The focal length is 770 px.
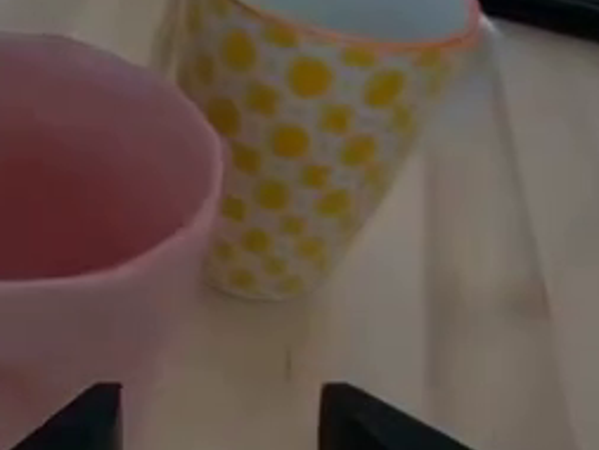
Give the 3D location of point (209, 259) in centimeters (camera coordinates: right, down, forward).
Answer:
(-3.2, 1.2, 26.8)

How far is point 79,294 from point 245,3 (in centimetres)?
10.6

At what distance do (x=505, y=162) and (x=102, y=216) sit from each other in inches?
10.14

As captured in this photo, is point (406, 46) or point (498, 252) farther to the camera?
point (498, 252)

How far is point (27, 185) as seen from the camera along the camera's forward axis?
0.618 ft

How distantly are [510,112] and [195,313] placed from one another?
24.7 centimetres

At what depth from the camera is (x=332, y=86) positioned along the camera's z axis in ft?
0.695

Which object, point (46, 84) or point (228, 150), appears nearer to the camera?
point (46, 84)

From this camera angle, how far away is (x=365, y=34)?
253 millimetres

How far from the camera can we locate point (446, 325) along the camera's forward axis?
0.297 meters

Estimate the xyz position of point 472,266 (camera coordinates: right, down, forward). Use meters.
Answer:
(0.069, 0.018, 0.329)

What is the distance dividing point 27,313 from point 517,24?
47.3 centimetres

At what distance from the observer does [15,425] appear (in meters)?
0.138

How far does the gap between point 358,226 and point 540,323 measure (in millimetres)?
94

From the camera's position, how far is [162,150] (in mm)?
178

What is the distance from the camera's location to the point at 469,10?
233 mm

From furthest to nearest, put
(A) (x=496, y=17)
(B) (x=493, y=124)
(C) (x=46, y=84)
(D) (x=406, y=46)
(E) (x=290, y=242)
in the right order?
1. (A) (x=496, y=17)
2. (B) (x=493, y=124)
3. (E) (x=290, y=242)
4. (D) (x=406, y=46)
5. (C) (x=46, y=84)

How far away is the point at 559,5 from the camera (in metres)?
0.534

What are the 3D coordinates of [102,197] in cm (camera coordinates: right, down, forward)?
(-5.0, -0.7, 19.0)

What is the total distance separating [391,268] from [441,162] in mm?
91

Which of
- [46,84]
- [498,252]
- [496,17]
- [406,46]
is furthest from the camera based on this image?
[496,17]

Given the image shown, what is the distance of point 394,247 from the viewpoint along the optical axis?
32.4 centimetres

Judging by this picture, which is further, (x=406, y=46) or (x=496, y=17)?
(x=496, y=17)
